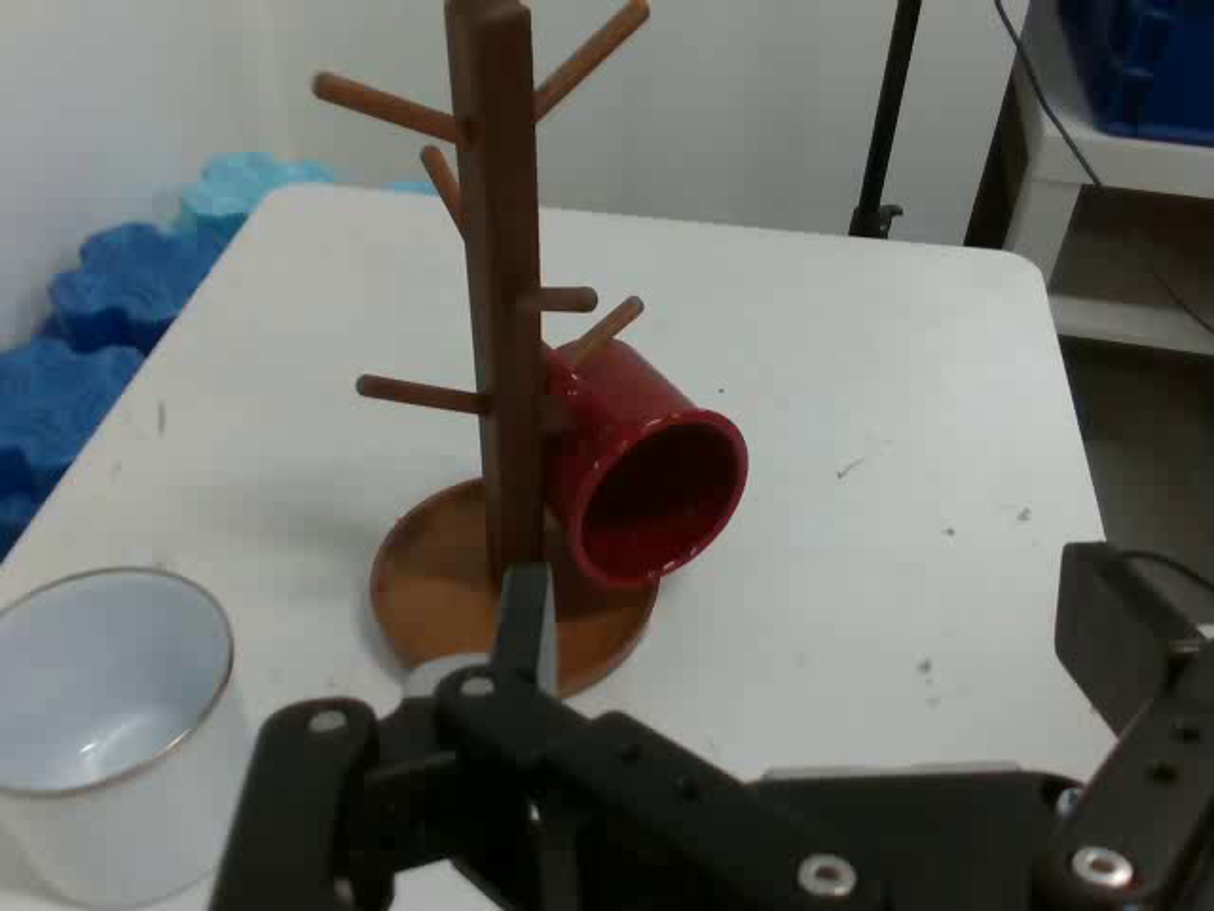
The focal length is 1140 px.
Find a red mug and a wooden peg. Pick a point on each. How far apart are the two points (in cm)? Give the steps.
Red mug: at (647, 465), depth ~ 60.3 cm
Wooden peg: at (600, 46), depth ~ 42.7 cm
Difference in the image plane ~ 15.9 cm
Depth difference = 60.3 - 42.7 = 17.6 cm
Straight-line distance = sqrt(difference in the image plane**2 + depth difference**2) = sqrt(15.9**2 + 17.6**2) = 23.7 cm
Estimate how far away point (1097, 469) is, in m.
1.50
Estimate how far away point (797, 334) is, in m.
0.79
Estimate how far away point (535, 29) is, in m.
1.21
